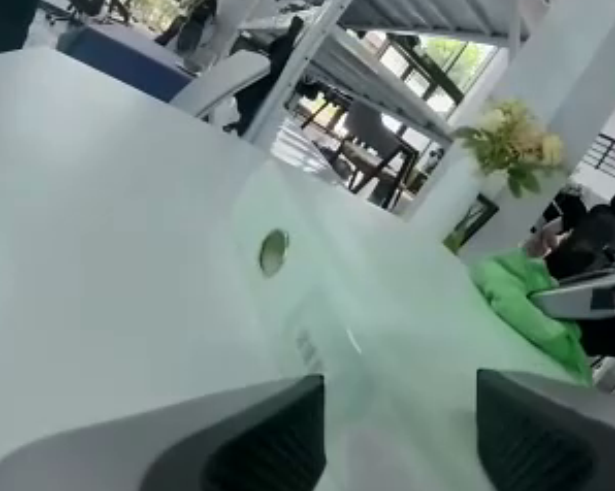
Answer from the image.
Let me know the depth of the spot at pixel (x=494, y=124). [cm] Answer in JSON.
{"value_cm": 38.4}
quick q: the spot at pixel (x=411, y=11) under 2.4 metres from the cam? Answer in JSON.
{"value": true}
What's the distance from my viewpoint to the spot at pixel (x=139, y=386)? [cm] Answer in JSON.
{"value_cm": 12.1}
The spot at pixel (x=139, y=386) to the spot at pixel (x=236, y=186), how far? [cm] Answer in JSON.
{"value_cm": 24.7}
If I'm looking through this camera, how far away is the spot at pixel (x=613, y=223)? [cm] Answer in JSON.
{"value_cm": 92.8}
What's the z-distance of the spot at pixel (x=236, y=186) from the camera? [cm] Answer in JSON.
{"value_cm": 33.8}
